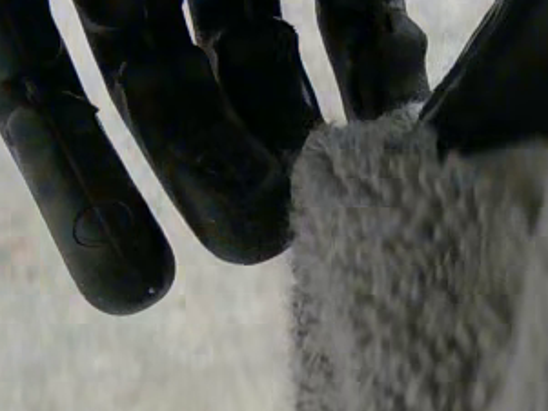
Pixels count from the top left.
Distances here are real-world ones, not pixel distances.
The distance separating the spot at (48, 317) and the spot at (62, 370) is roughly 4.5 cm.
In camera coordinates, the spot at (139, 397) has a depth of 59.7 cm.
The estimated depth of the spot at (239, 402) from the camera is 62.0 cm.
